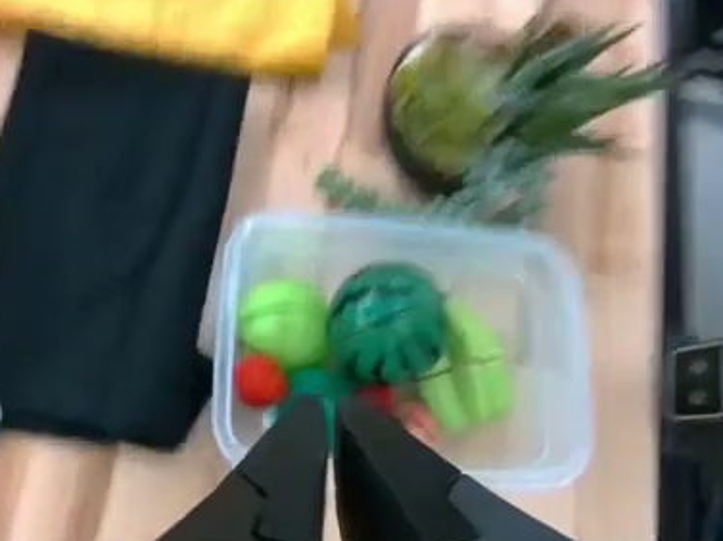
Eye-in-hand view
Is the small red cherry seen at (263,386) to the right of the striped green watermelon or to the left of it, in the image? left
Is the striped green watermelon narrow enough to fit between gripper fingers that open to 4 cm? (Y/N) N
